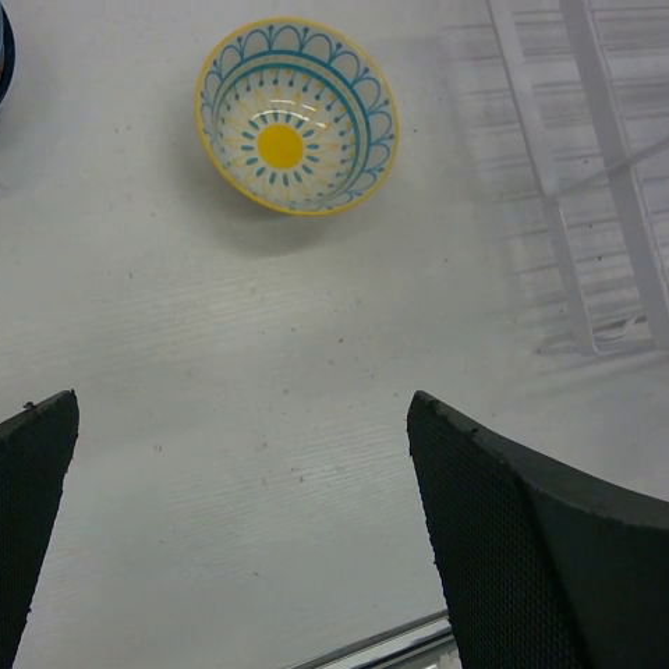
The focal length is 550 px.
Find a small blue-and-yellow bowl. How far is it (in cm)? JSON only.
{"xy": [296, 112], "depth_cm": 35.4}
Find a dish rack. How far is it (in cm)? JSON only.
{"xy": [602, 73], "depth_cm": 29.9}
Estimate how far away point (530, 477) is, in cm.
8.6
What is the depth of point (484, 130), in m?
0.409
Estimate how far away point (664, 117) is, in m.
0.453
